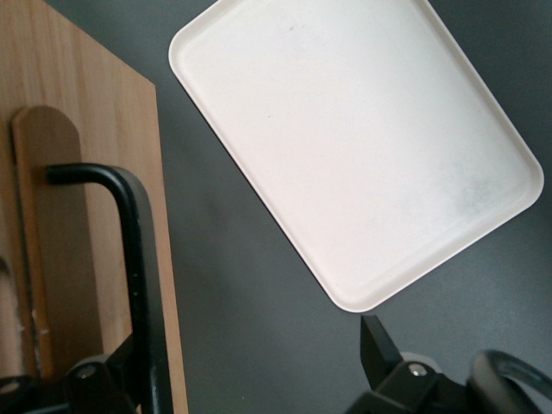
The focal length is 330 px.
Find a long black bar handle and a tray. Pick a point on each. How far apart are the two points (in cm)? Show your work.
Long black bar handle: pixel (127, 190), depth ≈ 12.0 cm
Tray: pixel (349, 108), depth ≈ 37.1 cm
Gap across the image ≈ 16.9 cm
Depth gap = 37.1 − 12.0 = 25.1 cm
Distance = √(gap across the image² + depth gap²) = √(16.9² + 25.1²) = 30.3 cm
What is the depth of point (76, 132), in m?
0.149
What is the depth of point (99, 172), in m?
0.123
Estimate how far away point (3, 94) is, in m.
0.121
